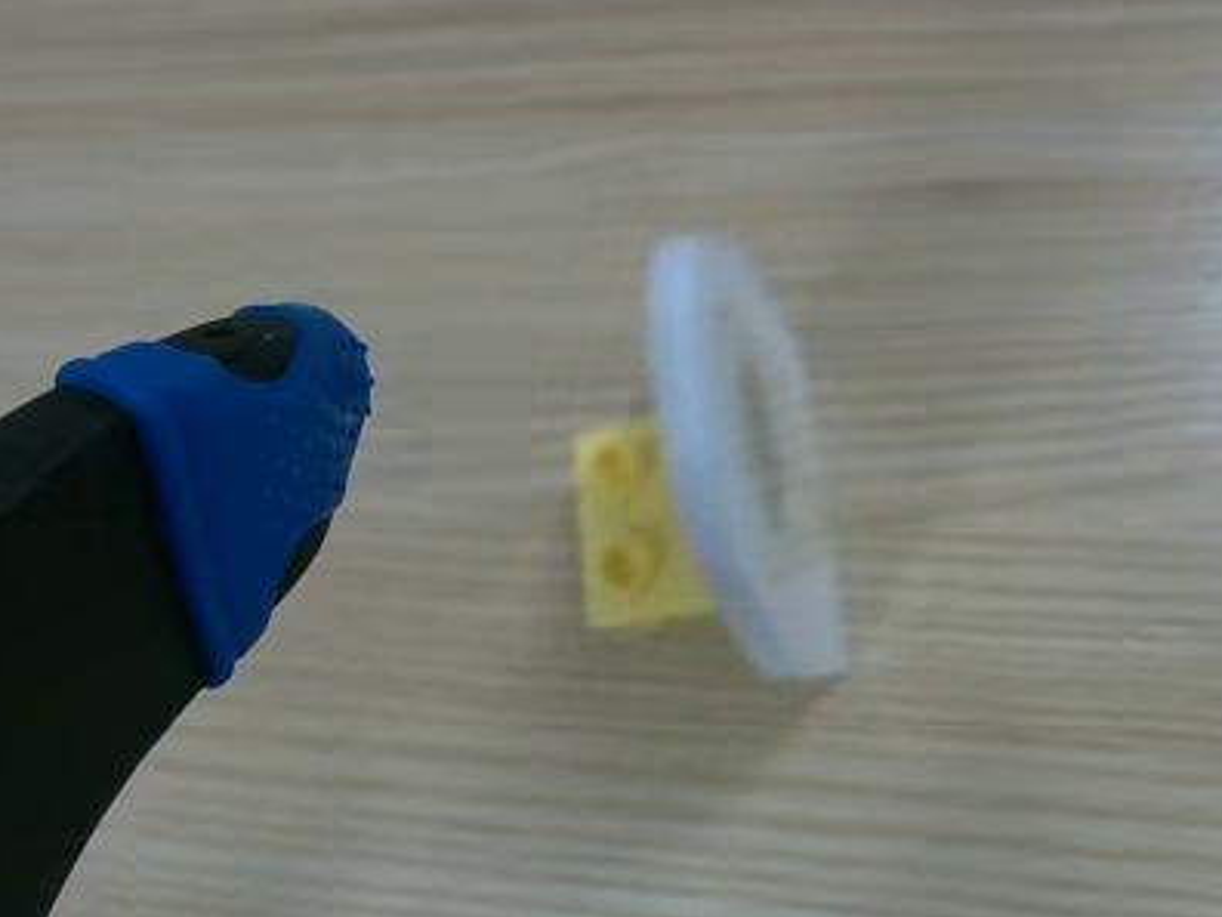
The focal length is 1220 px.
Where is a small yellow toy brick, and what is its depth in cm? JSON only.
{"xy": [643, 572], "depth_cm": 22.3}
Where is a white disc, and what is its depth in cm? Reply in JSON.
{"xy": [732, 387], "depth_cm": 23.1}
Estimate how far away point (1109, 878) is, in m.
0.19
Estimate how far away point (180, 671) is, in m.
0.09
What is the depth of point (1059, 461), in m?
0.21
